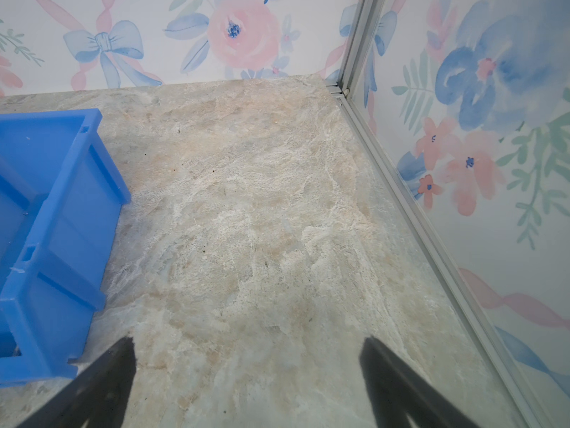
[request] Is it the case that the point at (76, 357) lies farther from the camera than the point at (408, 97)? Yes or no?
[reply] no
[request] Which of the point at (212, 366) and the point at (333, 289) is at the greater distance from the camera?
[reply] point at (333, 289)
[request] depth of the point at (160, 375)
Use cm. Digits only.
[reply] 21.1
